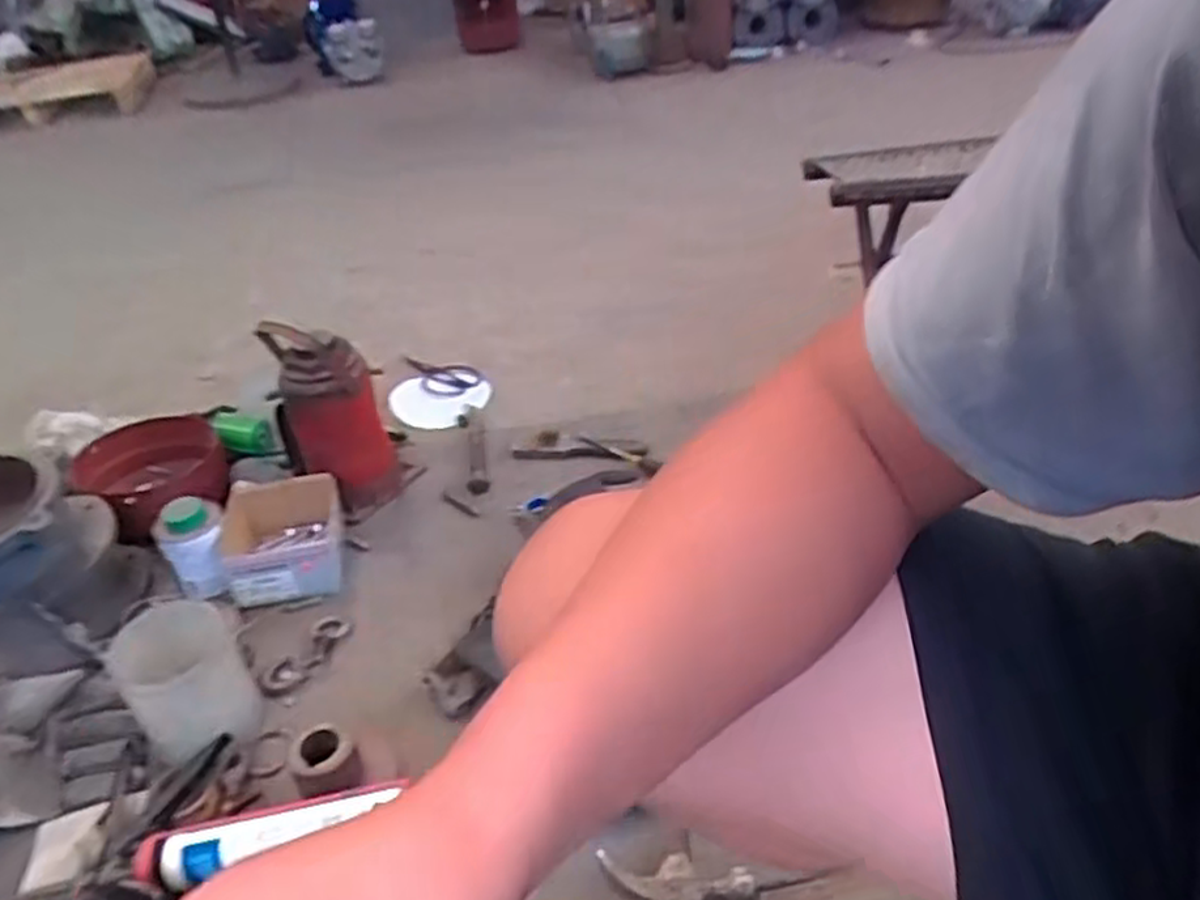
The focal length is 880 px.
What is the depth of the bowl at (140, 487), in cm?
131.5
